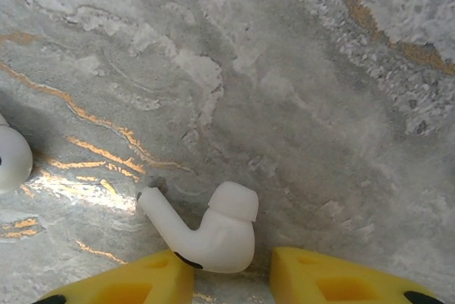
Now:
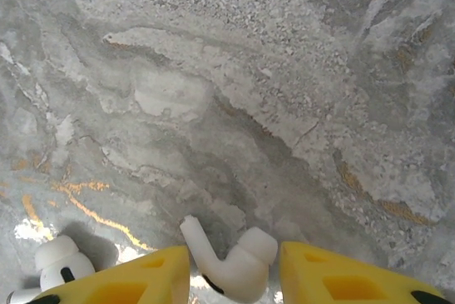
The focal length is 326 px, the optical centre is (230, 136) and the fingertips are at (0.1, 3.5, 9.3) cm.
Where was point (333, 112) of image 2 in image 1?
out of view
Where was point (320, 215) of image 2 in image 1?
[320, 66]
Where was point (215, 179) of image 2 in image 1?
[179, 20]
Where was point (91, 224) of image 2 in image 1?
[21, 92]
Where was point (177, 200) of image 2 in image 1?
[130, 53]
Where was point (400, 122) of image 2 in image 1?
out of view
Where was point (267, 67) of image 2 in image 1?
out of view
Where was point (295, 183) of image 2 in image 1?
[287, 22]
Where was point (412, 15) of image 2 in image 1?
out of view
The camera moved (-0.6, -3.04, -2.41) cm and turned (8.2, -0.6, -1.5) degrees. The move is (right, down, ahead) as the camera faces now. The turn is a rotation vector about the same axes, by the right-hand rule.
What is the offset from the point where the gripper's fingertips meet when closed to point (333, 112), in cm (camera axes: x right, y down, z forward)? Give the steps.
In image 1: out of view, so can't triangulate
Estimated depth ≈ 10.1 cm
Right of the camera = (x - centre x) × depth / focal length = (333 - 230) × 10.1 / 326 = 3.2 cm
Down from the camera = (y - centre y) × depth / focal length = (112 - 136) × 10.1 / 326 = -0.7 cm
Offset = (right, down, depth) - fingertips = (3.2, -0.7, 10.1) - (0.1, 3.5, 9.3) = (3.1, -4.2, 0.8) cm
Between the fingers? no
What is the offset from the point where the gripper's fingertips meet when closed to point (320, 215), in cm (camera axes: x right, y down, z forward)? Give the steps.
In image 1: (320, 66)
Lens distortion: small
With the camera's turn undone = (320, 66) rotated by (-8.2, 0.6, 1.5) degrees = (323, 116)
Shift in y = 116 - 215 = -99 px
Pixels from centre = 116 - 136 = -20 px
Depth = (focal length × move down - pixels from centre × move ahead) / shift = (326 × (-3.04) - (-20) × (-2.41)) / (-99) = (-991.04 - 48.2) / (-99) = -1039.24 / (-99) = 10.5 cm
Right of the camera = (x - centre x) × depth / focal length = (320 - 230) × 10.5 / 326 = 2.9 cm
Down from the camera = (y - centre y) × depth / focal length = (215 - 136) × 10.5 / 326 = 2.5 cm
Offset = (right, down, depth) - fingertips = (2.9, 2.5, 10.5) - (0.1, 3.5, 9.3) = (2.8, -1.0, 1.2) cm
Between the fingers? maybe
